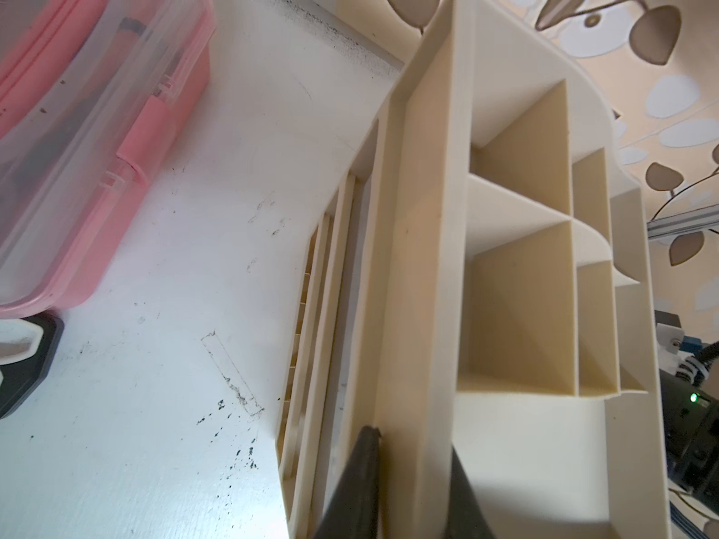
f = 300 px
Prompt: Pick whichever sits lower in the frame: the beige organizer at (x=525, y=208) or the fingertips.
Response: The fingertips

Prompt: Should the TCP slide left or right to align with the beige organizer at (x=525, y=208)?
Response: right

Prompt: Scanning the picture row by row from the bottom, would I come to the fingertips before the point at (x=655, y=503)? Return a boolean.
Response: False

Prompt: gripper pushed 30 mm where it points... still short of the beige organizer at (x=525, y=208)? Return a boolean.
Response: True

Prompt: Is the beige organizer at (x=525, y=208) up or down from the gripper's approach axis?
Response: Up

